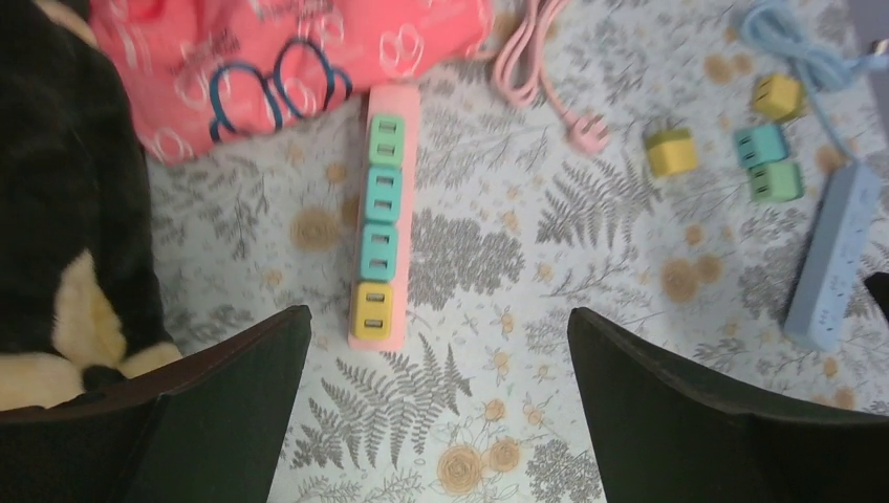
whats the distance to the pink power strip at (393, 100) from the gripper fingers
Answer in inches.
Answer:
11.2 inches
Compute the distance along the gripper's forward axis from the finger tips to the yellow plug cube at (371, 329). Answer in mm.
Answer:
79 millimetres
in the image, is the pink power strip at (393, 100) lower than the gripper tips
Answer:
no
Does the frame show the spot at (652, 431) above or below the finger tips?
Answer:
below
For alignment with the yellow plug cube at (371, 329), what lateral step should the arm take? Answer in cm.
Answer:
5.0 centimetres to the left
